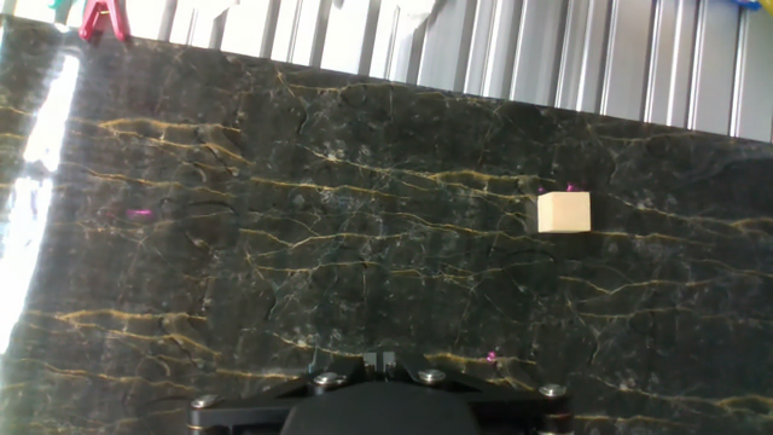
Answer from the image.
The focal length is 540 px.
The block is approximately 0.039 meters in width.
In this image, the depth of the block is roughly 0.421 meters.
